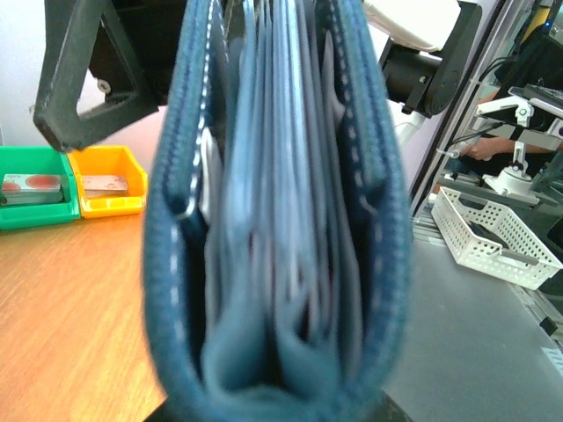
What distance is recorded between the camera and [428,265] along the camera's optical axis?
0.76m

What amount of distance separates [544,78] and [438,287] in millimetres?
441

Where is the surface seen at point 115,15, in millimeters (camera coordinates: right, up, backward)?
(-70, 83, -147)

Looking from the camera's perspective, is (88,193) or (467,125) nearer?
(88,193)

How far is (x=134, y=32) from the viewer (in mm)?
158

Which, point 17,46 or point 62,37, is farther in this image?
point 17,46

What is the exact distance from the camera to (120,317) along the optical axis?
1.537 feet

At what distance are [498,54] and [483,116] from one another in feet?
0.39

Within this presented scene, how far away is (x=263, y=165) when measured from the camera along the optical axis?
0.208 feet

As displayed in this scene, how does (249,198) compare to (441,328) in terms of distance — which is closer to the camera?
(249,198)

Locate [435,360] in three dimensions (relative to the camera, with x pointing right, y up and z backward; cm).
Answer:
(24.4, -23.7, -53.4)

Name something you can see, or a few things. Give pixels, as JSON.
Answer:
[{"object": "card holder", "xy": [277, 220]}]

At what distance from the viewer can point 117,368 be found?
0.41 meters

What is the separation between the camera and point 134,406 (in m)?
0.38

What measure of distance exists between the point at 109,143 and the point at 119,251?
12.99 inches

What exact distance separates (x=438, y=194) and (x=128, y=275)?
832mm

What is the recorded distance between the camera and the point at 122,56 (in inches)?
5.96

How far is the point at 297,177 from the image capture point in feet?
0.20
